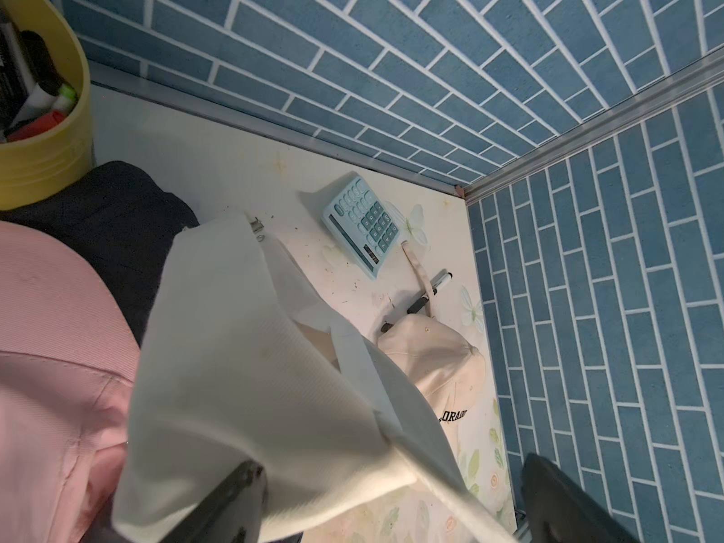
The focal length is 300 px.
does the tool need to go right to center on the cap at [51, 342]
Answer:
no
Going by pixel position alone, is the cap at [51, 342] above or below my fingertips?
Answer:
The cap at [51, 342] appears above the fingertips in the photo.
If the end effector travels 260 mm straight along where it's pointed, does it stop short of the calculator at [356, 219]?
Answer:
yes
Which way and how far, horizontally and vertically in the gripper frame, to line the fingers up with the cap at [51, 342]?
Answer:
Move the gripper 9 in left and 1 in down.
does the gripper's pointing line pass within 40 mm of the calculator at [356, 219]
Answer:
no
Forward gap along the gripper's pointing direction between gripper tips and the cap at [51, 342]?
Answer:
Roughly 4 in ahead of the tips.
